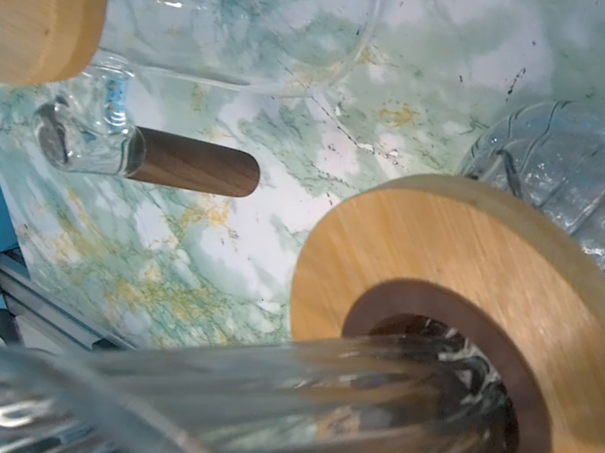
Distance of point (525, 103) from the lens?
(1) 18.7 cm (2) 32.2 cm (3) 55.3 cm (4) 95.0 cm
1
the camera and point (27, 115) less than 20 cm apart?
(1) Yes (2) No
2
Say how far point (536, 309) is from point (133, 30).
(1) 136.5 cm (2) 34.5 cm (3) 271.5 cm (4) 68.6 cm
2
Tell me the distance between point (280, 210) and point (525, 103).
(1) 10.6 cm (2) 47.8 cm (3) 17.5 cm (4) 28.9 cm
3
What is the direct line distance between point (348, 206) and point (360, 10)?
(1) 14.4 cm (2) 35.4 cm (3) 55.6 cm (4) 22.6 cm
1
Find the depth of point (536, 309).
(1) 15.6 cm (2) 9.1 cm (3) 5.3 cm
2
